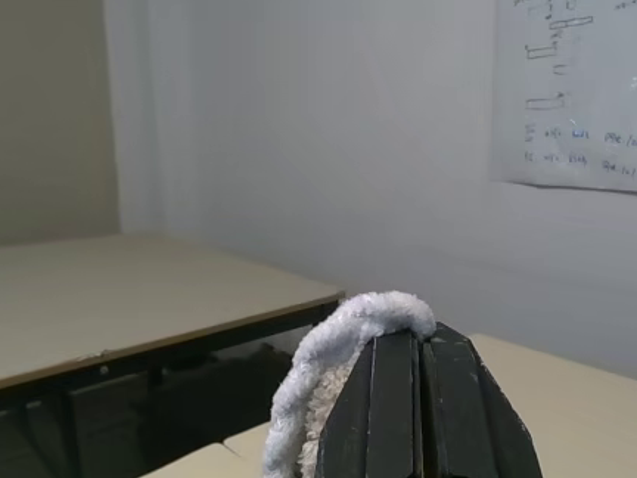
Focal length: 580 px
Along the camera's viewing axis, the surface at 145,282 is 153 centimeters out.
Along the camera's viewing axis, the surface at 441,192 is 153 centimeters out.
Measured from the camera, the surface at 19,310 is 132 centimeters away.
